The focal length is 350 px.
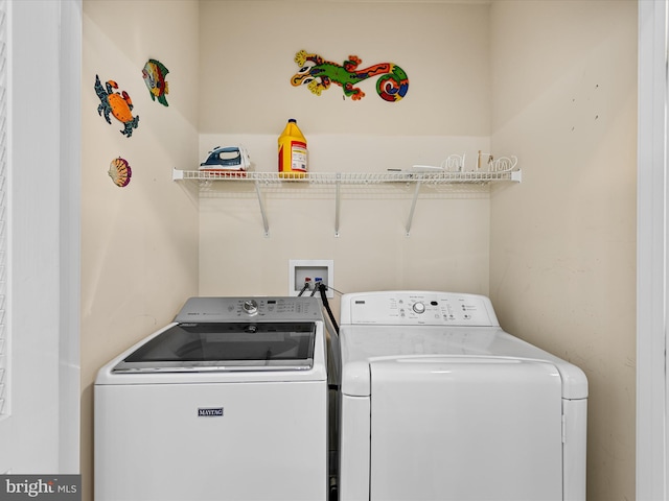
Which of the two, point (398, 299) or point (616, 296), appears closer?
point (616, 296)

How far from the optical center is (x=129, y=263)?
1.32 meters

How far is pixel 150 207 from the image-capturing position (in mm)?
1480

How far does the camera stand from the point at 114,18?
3.99 ft

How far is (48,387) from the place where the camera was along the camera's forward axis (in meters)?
0.91

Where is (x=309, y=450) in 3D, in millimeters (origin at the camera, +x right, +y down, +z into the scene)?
(-77, 628, 1112)

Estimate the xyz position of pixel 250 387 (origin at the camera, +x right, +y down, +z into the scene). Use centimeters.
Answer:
(-26, 43, 110)

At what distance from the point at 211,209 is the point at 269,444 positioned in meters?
1.37

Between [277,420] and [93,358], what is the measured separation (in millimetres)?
606

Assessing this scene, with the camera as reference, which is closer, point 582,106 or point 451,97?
point 582,106

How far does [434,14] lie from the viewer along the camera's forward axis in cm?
205

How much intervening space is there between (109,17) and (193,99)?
0.77 metres

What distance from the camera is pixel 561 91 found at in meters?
1.41

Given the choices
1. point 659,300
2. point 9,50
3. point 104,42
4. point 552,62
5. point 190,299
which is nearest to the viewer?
point 9,50

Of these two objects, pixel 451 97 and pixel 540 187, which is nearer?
pixel 540 187

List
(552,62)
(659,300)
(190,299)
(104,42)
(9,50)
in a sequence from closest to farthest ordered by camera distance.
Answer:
(9,50)
(659,300)
(104,42)
(552,62)
(190,299)

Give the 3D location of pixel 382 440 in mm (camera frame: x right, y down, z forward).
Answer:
(146, 586, 1088)

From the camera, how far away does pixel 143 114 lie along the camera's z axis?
1430mm

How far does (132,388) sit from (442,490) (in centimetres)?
99

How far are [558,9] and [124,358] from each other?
2.08 meters

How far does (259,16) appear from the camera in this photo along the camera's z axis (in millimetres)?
2027

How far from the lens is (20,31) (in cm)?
80

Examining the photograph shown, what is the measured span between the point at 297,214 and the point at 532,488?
1584 millimetres
